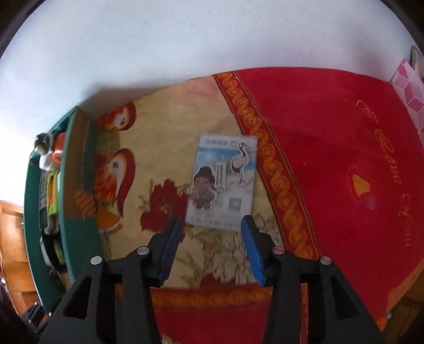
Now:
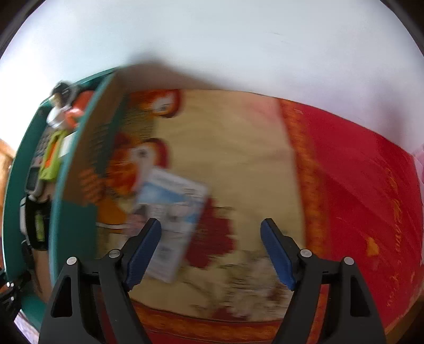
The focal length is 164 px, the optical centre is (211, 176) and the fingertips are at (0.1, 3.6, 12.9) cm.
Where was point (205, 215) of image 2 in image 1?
[170, 196]
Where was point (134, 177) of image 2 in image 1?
[114, 185]
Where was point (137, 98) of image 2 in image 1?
[102, 122]
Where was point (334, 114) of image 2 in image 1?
[277, 67]
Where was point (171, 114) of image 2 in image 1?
[129, 125]
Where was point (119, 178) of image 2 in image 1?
[104, 189]
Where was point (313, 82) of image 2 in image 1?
[240, 46]
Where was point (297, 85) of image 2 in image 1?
[226, 56]
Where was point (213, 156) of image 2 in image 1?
[166, 146]
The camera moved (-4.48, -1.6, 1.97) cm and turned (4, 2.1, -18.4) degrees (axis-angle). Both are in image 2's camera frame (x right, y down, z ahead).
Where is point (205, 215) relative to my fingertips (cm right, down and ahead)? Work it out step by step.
Match in image 1: (170, 196)
Lens distortion: small
Without the rotation = (170, 196) rotated by (-4, -2.1, 18.4) degrees = (157, 193)
Shift in x = 157 - 205 = -48 px
Pixels from centre = 157 - 211 = -54 px
Depth = (focal length × move right - pixels from centre × move ahead) / shift = (164 × (-4.48) - (-54) × 1.97) / (-48) = (-734.72 - (-106.38)) / (-48) = -628.34 / (-48) = 13.1 cm
Right of the camera = (x - centre x) × depth / focal length = (205 - 211) × 13.1 / 164 = -0.5 cm
Down from the camera = (y - centre y) × depth / focal length = (215 - 176) × 13.1 / 164 = 3.1 cm
Offset = (right, down, depth) - fingertips = (-0.5, 3.1, 13.1) - (0.1, 3.6, 12.9) = (-0.6, -0.5, 0.2) cm
Between the fingers? yes
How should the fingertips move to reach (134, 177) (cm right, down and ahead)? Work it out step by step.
Match in image 1: (114, 185)
Lens distortion: too large to triangulate
Depth by eye ≈ 14.1 cm
Right of the camera ≈ -7.2 cm
Down from the camera ≈ 0.1 cm
Offset = (right, down, depth) - fingertips = (-7.2, 0.1, 14.1) - (0.1, 3.6, 12.9) = (-7.3, -3.5, 1.2) cm
Between the fingers? no
